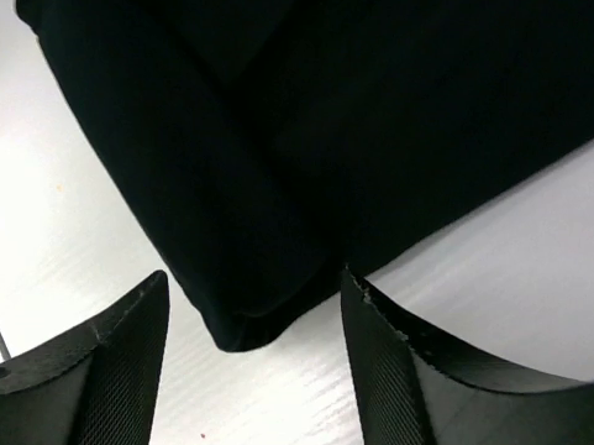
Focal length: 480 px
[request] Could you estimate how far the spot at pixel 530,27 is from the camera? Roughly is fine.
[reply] 0.20 m.
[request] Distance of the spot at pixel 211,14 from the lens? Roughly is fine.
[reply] 0.24 m.
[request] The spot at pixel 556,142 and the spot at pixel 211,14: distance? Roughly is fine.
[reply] 0.17 m.
